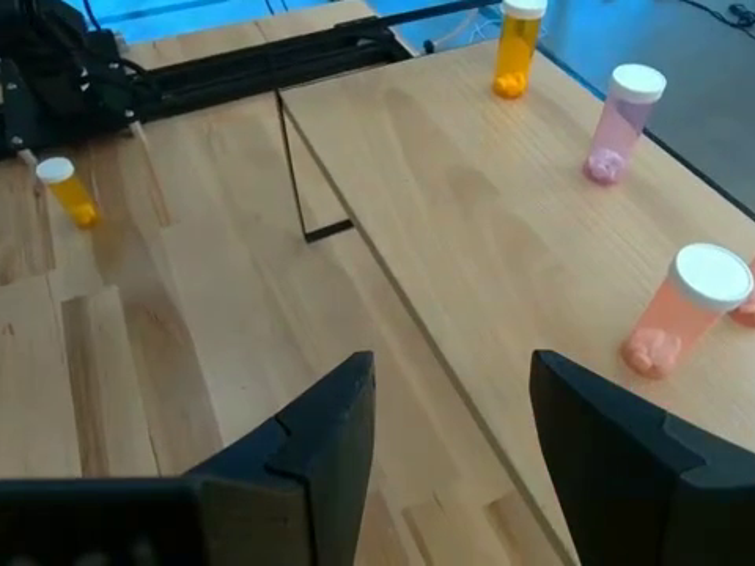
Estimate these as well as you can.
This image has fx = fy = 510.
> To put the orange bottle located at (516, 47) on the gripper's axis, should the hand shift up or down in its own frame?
up
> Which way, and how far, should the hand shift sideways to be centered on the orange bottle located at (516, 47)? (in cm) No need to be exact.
5 centimetres to the right
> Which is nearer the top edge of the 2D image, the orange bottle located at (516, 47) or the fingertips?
the orange bottle located at (516, 47)
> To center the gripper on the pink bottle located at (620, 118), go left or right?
right
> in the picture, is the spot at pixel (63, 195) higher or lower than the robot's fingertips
higher
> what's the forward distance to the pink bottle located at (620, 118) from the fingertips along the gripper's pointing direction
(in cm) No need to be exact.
18 centimetres
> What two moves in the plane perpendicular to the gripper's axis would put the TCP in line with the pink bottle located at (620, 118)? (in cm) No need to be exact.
10 centimetres to the right, then 4 centimetres up
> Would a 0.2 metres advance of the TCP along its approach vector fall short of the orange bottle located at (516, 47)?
yep
